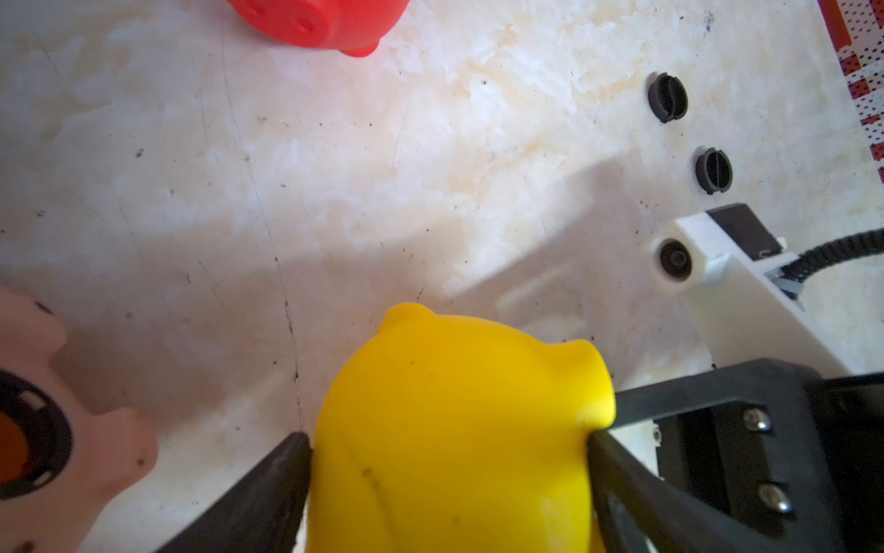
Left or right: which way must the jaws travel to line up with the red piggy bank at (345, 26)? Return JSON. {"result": "left"}
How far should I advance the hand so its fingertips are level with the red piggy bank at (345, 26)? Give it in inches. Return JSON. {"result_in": 3.6}
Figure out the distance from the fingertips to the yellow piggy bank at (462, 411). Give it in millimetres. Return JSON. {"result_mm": 25}
